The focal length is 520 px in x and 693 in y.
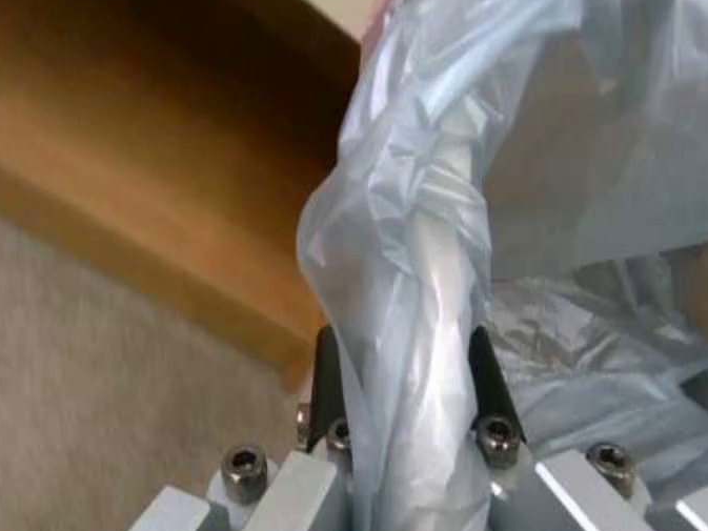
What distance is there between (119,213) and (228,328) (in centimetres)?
11.8

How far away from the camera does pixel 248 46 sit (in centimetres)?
58.4

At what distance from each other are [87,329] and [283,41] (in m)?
0.34

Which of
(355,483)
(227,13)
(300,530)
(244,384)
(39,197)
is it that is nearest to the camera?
(300,530)

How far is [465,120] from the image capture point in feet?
0.39

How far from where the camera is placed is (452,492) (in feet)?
0.31

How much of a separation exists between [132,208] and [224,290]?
0.09m

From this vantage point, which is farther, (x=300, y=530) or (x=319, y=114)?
(x=319, y=114)

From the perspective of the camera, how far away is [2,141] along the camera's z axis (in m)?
0.38

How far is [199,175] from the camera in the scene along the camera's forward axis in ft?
1.53

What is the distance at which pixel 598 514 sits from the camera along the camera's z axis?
78 mm

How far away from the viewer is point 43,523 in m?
0.35

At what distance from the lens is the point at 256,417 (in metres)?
0.47

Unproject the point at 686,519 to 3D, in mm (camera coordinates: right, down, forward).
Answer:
(52, 30, 80)

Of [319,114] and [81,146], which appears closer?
[81,146]

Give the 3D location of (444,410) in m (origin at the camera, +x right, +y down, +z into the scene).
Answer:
(0.017, 0.021, 0.098)

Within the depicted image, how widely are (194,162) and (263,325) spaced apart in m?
0.13

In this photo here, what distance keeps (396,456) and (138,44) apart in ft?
1.59

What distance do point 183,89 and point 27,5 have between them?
0.442 ft

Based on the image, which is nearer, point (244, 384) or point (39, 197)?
point (39, 197)

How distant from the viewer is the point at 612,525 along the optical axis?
76 mm

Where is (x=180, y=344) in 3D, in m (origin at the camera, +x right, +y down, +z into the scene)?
(-0.156, 0.053, 0.457)

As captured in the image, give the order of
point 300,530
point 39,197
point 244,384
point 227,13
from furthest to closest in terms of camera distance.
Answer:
point 227,13, point 244,384, point 39,197, point 300,530
